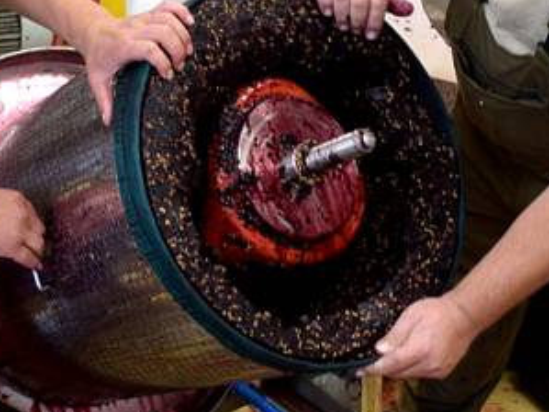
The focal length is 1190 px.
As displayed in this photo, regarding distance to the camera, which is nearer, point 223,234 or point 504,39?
point 223,234

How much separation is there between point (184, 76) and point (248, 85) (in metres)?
0.09

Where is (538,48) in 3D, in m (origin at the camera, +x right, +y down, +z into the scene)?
(0.32, -0.19, 1.47)

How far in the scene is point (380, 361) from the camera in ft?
3.94

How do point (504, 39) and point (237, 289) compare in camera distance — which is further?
point (504, 39)

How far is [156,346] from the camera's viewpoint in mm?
1171

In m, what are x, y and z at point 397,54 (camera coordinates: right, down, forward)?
(0.13, -0.16, 1.29)

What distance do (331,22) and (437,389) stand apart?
2.96 ft

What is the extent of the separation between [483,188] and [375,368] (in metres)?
0.65

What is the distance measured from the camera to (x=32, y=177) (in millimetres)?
1259

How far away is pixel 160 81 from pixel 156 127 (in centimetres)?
5

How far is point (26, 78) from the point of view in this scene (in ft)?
5.34

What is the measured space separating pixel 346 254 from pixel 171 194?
27cm

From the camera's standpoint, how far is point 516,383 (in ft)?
7.82

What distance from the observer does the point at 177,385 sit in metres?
1.30

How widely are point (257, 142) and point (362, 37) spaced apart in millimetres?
190

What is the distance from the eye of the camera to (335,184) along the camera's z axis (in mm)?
1210

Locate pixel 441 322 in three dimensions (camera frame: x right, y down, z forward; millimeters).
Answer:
(169, 118, 1232)

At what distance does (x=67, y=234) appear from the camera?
1.19 meters

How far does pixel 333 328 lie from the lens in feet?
3.92
